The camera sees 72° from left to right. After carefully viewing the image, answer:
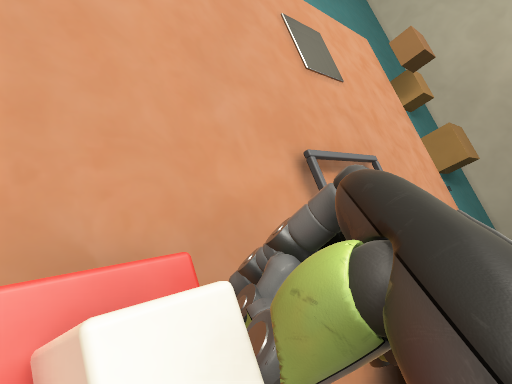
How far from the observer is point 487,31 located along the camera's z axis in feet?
14.65

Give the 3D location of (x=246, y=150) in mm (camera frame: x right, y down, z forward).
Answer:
(-8, -37, 313)

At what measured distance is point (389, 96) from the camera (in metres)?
0.70

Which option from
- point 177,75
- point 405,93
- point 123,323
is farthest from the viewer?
point 405,93

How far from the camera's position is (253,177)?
0.994 feet

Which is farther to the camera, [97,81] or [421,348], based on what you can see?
[97,81]

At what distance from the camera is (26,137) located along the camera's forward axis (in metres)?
0.19

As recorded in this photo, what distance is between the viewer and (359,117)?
0.54 meters

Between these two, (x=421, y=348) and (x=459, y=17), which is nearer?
(x=421, y=348)

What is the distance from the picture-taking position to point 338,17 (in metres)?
4.02

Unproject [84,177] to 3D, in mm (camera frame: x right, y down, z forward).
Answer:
(-99, -8, 202)

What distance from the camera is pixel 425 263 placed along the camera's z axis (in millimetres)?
73

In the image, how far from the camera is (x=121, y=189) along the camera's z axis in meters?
0.21

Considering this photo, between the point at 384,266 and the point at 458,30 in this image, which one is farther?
the point at 458,30

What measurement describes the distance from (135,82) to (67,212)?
0.12 metres

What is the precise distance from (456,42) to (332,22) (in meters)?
5.07

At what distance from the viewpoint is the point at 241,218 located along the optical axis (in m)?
0.27

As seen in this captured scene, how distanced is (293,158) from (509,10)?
17.900ft

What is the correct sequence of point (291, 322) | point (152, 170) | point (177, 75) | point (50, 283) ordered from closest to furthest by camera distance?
point (50, 283) → point (291, 322) → point (152, 170) → point (177, 75)

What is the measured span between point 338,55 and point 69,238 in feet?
1.80

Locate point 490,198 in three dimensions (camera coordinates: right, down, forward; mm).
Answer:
(3007, 83, 4503)

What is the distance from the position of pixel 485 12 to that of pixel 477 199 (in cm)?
238.6

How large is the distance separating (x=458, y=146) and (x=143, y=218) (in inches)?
160.82
